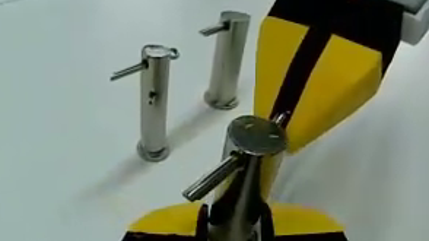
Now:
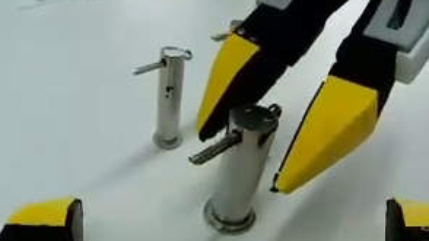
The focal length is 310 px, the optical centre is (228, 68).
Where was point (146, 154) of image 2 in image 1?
[131, 167]
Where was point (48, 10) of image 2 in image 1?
[24, 5]
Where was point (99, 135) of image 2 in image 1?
[76, 146]
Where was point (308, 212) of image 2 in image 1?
hidden
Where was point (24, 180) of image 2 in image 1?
out of view
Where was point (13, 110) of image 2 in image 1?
out of view
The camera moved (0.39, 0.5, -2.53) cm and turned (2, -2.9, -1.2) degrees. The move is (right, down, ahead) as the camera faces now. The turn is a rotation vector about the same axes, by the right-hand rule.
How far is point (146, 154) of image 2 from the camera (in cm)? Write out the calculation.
In image 1: (131, 167)
Lens distortion: too large to triangulate
Estimated depth ≈ 17.9 cm
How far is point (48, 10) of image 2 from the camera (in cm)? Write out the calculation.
In image 1: (24, 5)
Lens distortion: too large to triangulate
Estimated depth ≈ 37.8 cm
